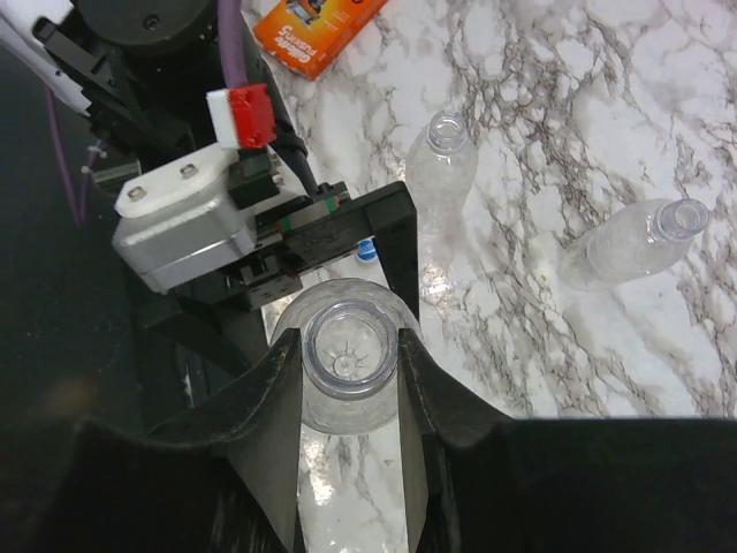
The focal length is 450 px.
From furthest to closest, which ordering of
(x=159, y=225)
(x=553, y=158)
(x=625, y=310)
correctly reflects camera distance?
(x=553, y=158) > (x=625, y=310) > (x=159, y=225)

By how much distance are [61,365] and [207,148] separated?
1.717 feet

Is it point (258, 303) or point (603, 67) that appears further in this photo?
point (603, 67)

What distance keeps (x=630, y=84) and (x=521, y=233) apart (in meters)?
0.240

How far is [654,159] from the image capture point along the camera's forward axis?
1.766ft

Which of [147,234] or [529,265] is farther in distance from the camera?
[529,265]

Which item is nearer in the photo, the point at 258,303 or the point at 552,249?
the point at 258,303

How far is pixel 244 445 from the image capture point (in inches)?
2.68

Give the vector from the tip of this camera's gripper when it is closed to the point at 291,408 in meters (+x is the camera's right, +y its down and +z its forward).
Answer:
(-0.012, 0.010, -0.046)

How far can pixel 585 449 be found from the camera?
0.106 feet

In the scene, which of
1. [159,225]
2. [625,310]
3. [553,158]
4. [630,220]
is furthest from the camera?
[553,158]

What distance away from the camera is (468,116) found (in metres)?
0.566

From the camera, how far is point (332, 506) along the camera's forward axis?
0.494 meters

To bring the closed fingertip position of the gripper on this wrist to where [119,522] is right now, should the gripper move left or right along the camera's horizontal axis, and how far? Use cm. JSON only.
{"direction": "left", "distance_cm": 1.7}

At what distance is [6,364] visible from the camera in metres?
0.549

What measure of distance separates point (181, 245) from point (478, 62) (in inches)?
21.43

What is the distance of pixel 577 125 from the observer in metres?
0.554

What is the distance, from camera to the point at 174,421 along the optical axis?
0.078 metres

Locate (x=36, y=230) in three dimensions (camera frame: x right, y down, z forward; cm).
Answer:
(-43.6, -6.2, 58.1)

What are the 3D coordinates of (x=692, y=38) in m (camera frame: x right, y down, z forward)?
(0.404, -0.302, 0.563)

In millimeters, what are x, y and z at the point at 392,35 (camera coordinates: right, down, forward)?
(27, -323, 596)

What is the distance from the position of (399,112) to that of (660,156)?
32.2cm

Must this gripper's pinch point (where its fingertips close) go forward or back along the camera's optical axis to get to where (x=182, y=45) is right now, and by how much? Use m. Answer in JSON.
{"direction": "forward", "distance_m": 0.025}

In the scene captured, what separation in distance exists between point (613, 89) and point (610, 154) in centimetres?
8.9

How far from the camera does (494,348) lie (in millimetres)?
513

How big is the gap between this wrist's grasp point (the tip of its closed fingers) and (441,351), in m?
0.382

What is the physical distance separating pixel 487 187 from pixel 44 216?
22.46 inches
